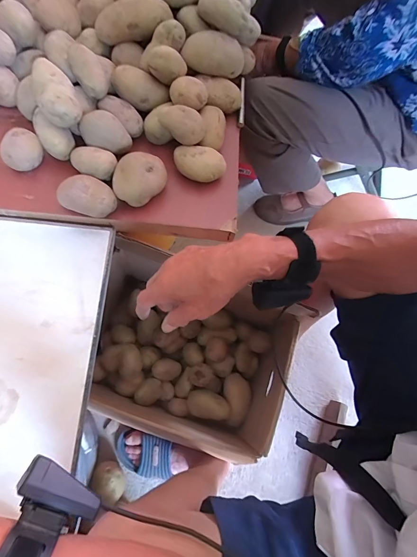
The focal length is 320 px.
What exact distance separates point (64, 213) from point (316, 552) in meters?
0.533

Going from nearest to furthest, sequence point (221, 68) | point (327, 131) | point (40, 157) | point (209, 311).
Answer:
1. point (209, 311)
2. point (40, 157)
3. point (221, 68)
4. point (327, 131)

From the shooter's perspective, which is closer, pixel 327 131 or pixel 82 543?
pixel 82 543

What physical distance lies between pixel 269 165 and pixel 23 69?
51.0 cm

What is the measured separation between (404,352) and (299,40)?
58.6 cm

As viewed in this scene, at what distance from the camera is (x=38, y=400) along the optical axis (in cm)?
39.3

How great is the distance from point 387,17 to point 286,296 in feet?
1.596

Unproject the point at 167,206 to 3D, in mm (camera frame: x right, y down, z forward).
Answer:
(-62, -110, 480)

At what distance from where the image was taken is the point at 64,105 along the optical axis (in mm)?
420

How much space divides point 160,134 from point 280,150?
1.049 feet

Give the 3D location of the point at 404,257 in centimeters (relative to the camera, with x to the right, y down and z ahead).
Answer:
(21.2, -2.3, 34.1)

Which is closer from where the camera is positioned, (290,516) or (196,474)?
(290,516)

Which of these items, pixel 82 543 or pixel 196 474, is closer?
pixel 82 543

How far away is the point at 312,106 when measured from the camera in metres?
0.629

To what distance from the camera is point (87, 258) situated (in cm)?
45.7

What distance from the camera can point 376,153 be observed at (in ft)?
2.285

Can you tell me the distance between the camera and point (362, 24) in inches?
20.43

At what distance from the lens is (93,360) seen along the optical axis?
421 millimetres

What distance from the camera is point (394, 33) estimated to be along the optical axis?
0.506 meters

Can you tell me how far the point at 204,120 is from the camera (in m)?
0.477

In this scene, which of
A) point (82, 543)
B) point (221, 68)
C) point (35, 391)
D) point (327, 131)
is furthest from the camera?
point (327, 131)

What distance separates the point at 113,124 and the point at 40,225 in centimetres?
17.9

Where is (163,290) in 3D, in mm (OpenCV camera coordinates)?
(-51, 13, 353)
